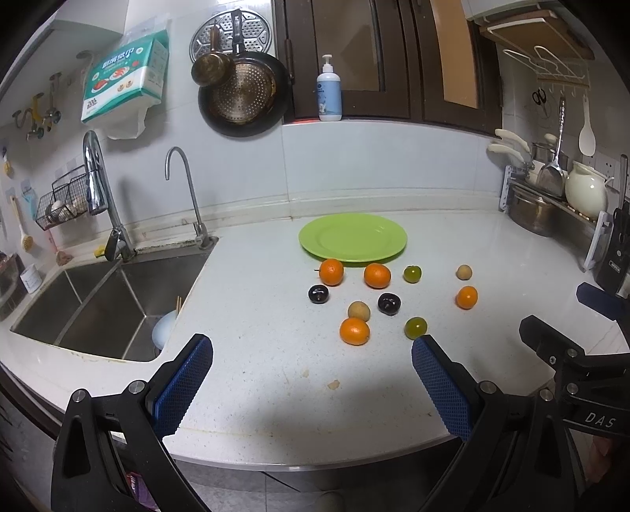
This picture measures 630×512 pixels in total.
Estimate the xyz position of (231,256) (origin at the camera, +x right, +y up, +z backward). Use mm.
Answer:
(-165, 21, -475)

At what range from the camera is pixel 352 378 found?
23.2cm

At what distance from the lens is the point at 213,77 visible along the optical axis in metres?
0.36

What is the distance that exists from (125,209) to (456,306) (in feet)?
2.84

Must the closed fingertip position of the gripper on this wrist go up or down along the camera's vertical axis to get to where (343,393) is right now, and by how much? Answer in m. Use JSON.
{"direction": "down", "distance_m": 0.092}

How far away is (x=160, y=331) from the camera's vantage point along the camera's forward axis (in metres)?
0.48

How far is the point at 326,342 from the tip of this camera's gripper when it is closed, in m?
0.16

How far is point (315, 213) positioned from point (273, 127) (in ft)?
0.82

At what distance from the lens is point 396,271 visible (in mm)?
390

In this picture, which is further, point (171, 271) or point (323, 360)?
point (171, 271)

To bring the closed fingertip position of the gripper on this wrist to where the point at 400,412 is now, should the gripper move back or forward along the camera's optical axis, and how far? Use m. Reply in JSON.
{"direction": "forward", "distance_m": 0.060}

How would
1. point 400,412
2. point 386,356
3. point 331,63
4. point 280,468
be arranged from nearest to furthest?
point 280,468 < point 400,412 < point 386,356 < point 331,63

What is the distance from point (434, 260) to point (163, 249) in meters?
0.65

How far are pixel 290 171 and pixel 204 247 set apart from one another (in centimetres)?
28.6

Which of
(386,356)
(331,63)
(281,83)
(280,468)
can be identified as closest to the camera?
(280,468)

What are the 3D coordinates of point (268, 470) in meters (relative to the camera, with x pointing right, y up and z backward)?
(-0.040, -0.186, -0.160)

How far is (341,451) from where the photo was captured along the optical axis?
16.6 centimetres

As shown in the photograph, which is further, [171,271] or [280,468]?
[171,271]

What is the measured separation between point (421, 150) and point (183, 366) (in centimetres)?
68.9

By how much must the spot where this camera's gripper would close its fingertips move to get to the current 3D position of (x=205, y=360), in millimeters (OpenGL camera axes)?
(-48, -7, 35)

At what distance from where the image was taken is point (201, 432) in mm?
179

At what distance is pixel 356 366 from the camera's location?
245 millimetres

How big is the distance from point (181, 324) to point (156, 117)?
1.770 ft

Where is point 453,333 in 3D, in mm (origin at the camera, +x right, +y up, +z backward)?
(181, -85, -264)

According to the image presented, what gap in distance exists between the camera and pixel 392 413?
19.2cm

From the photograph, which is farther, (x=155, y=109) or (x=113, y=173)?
(x=113, y=173)

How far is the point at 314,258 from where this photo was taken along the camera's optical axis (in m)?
0.45
